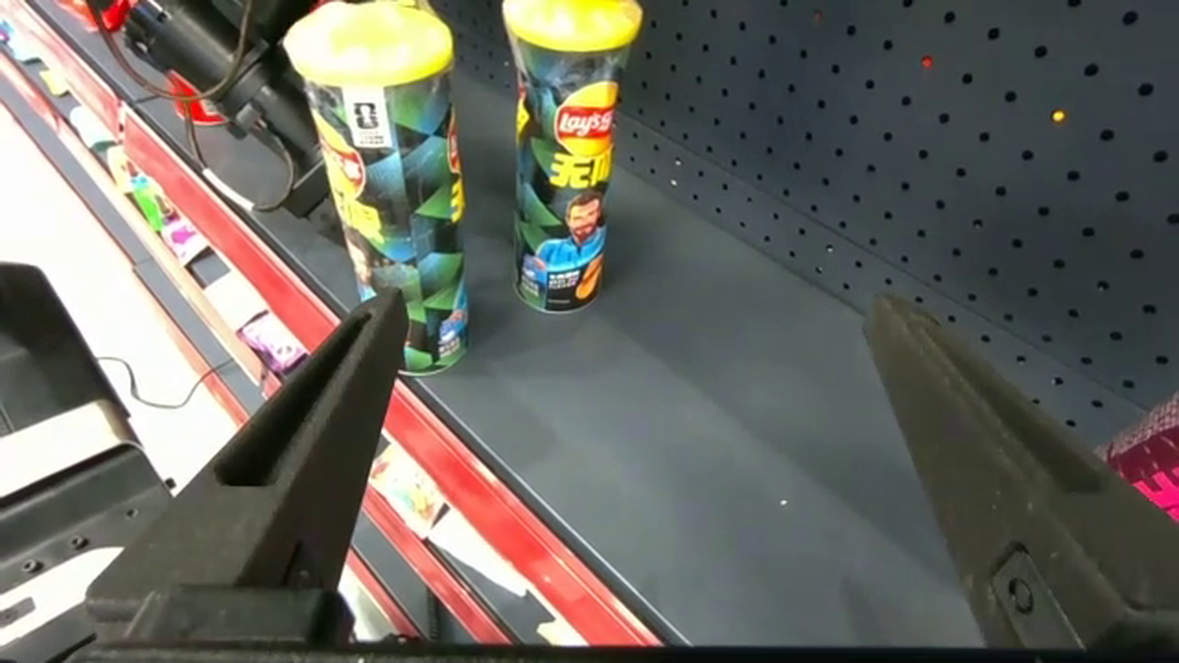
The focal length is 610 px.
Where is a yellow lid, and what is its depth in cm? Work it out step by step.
Pixel: (378, 45)
Opposite edges: (284, 44), (452, 44)
Span in pixels = 452 - 284 = 168 px
Real span ≈ 6.7 cm
Depth = focal length × real span / span in pixels = 610 × 6.7 / 168 = 24.3 cm
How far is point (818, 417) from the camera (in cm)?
40.7
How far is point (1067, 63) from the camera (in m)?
0.315
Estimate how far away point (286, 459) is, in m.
0.086
